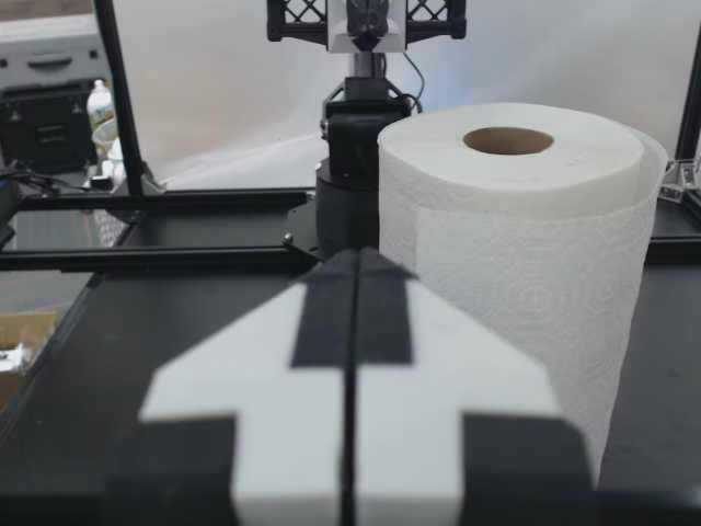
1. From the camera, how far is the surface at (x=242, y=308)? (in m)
About 0.742m.
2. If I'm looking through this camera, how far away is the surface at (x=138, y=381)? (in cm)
About 62.9cm.
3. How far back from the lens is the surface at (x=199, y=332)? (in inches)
About 27.6in.
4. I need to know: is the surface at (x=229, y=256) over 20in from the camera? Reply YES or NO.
YES.
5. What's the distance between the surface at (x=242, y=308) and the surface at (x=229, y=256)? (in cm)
About 11.2cm.
